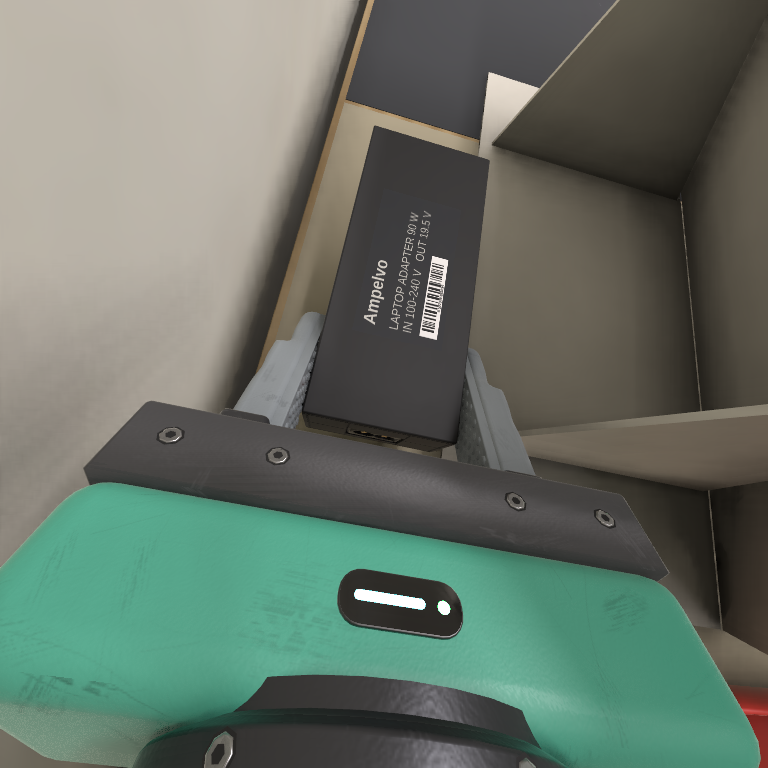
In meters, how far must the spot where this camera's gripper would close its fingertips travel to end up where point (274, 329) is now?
0.100

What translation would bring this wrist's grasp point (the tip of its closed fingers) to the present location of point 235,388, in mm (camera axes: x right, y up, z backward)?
(-97, -19, -63)

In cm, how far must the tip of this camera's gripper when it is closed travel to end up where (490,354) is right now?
10.9

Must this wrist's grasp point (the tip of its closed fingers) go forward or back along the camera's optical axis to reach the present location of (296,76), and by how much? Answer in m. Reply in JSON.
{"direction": "forward", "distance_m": 0.049}

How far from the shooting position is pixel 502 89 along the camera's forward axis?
320 mm

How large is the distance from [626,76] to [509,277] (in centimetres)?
14.7

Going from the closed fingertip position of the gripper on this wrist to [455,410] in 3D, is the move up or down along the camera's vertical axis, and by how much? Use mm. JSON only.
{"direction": "down", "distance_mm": 26}

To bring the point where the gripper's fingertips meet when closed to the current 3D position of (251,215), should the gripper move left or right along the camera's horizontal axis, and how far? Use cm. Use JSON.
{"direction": "left", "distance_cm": 7.2}

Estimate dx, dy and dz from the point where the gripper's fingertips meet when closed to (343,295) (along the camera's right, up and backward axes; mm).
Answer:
(-18, 19, 24)

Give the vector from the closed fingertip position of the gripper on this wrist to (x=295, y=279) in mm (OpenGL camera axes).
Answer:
(-62, 54, -76)

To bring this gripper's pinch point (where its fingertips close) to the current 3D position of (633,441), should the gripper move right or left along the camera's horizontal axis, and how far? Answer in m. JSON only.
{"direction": "right", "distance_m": 0.104}

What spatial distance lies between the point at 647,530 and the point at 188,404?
0.921ft

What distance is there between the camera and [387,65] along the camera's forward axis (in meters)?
0.309

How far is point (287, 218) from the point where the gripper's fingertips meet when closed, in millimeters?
163

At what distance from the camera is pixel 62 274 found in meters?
0.080

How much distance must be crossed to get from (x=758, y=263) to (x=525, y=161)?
180mm

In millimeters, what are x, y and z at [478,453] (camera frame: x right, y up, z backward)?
(29, -22, -111)

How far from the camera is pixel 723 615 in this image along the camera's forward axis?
0.721ft

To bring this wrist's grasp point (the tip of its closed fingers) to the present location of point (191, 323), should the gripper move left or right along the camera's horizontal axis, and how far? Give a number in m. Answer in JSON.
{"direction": "left", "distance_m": 0.082}

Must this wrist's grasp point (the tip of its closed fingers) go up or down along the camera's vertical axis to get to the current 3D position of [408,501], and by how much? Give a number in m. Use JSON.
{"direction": "down", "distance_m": 0.039}
